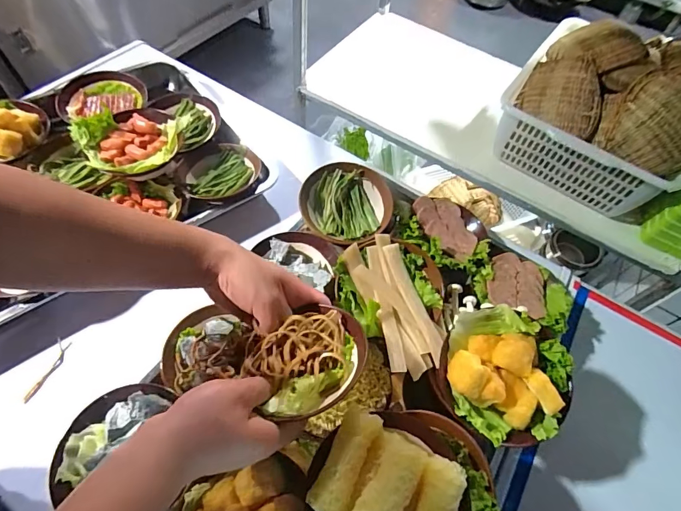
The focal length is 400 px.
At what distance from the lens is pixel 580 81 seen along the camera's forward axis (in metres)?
0.81

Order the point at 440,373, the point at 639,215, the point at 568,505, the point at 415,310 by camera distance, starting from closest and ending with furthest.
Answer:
the point at 440,373
the point at 415,310
the point at 568,505
the point at 639,215

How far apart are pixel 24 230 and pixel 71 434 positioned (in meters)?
0.23

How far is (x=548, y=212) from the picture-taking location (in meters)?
0.93

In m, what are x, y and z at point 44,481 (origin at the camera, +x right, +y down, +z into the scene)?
(-0.325, 0.248, 0.441)

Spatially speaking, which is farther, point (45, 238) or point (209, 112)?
point (209, 112)

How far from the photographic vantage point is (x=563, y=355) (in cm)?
43.2

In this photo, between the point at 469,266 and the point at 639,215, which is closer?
the point at 469,266

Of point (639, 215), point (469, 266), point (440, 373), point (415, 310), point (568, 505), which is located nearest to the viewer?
point (440, 373)

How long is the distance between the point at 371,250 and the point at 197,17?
6.621 ft

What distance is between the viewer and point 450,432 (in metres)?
0.40

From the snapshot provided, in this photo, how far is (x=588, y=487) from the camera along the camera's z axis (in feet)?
1.61

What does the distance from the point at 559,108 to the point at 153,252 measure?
842mm

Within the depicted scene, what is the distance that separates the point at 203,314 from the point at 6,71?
140.1cm

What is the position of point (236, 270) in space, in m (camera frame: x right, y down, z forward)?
(-0.104, 0.015, 0.401)

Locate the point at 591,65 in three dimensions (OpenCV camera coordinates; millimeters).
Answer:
(508, -384, 814)

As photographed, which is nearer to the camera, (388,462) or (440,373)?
(388,462)

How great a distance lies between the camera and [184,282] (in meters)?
0.40

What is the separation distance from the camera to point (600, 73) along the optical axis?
2.777 ft

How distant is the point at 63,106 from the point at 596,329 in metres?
0.92

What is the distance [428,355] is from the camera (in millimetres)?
463

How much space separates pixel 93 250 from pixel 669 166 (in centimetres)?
93.4

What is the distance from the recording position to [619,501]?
0.49 m
